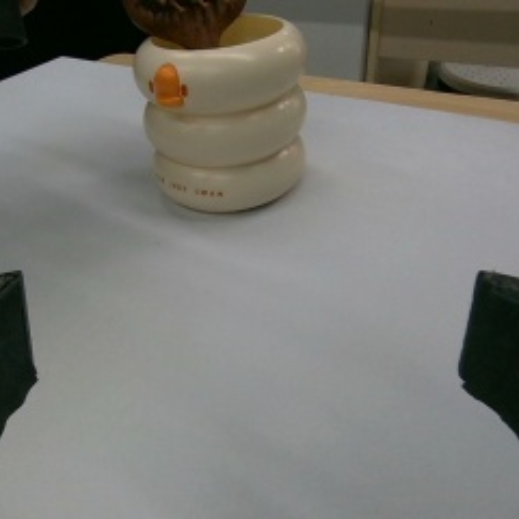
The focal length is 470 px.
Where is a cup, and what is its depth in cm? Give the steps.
Location: (225, 120)
Edge pixels: (216, 45), (246, 209)
Apparent size = sqrt((246 - 216)**2 + (209 - 45)**2) = 167 px
True size ~ 9.6 cm
Distance from the camera = focal length * true size / apparent size = 470 * 9.6 / 167 = 27.0 cm
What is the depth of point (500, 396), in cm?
8.3
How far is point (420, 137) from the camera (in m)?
0.357
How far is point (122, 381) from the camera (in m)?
0.208
